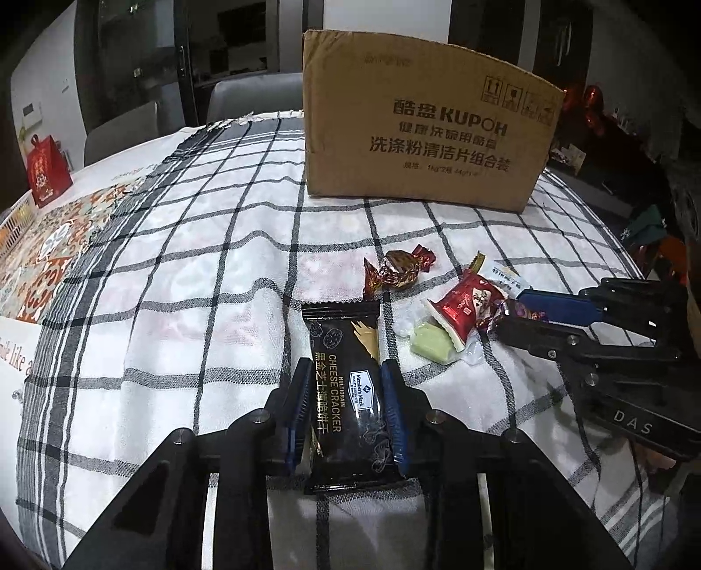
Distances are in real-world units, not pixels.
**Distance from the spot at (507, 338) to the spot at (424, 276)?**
6.9 centimeters

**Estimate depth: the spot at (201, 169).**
29.0 centimeters

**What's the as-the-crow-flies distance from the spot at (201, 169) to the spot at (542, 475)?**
40.9 centimeters

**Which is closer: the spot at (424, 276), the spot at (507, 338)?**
The spot at (507, 338)

